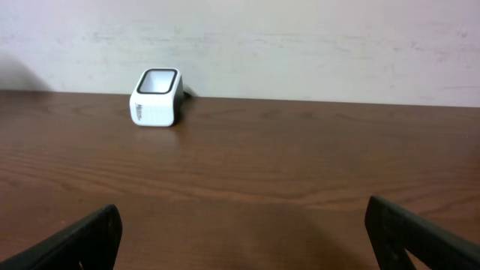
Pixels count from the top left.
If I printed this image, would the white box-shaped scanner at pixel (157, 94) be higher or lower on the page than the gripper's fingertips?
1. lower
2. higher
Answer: 2
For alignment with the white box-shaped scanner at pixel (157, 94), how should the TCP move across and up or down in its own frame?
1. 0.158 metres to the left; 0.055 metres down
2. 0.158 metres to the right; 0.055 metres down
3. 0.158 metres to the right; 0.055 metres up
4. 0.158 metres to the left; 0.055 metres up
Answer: 1
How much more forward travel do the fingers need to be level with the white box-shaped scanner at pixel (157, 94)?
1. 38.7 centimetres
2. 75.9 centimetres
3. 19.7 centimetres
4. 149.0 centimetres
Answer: 1
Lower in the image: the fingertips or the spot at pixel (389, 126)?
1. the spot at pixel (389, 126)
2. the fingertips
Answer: 2
